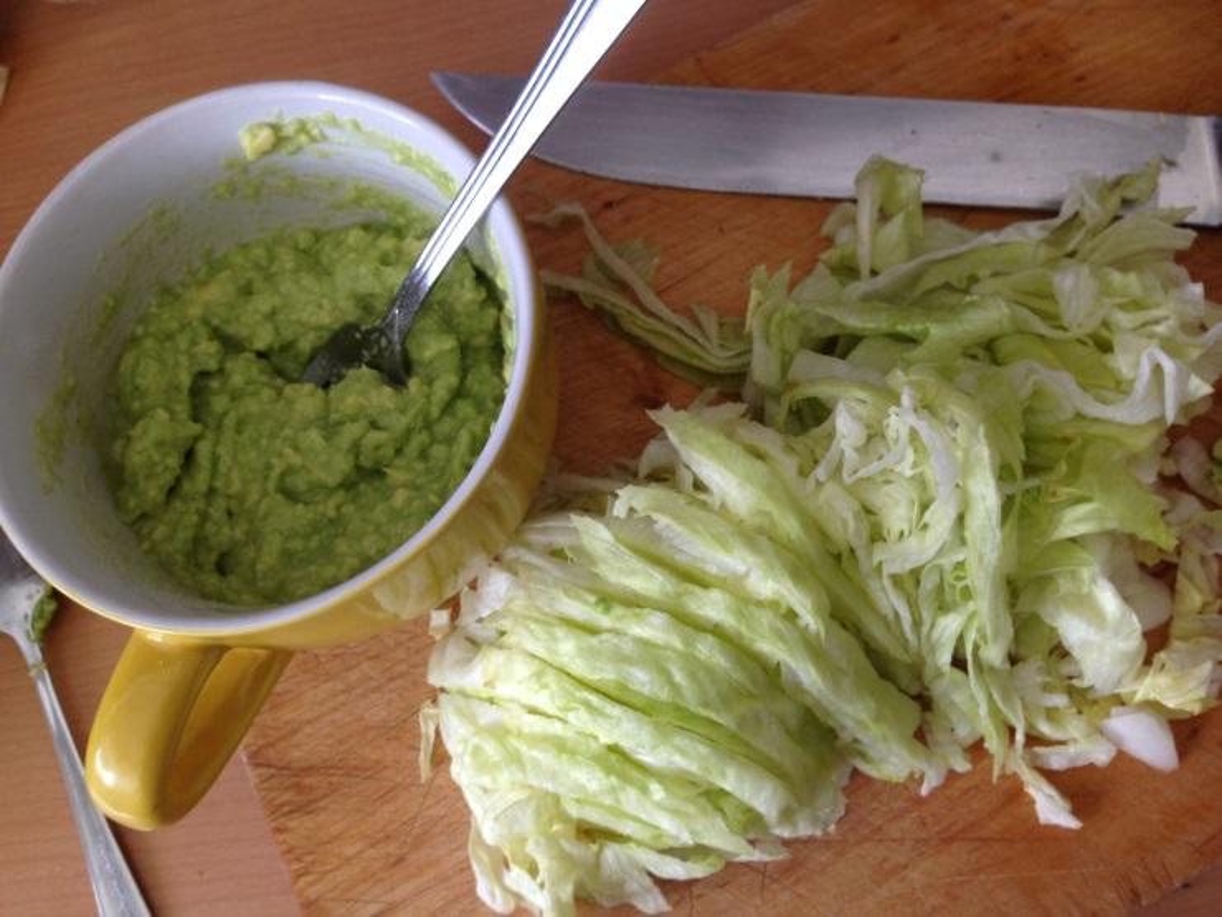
Of the knife blade at x=849, y=139 and the mug handle at x=172, y=724, the one sitting further away is the knife blade.
At full length, the knife blade at x=849, y=139 measures close to 7.6 in.
To fit around the knife blade at x=849, y=139, the fingers should spread 0.9 in.
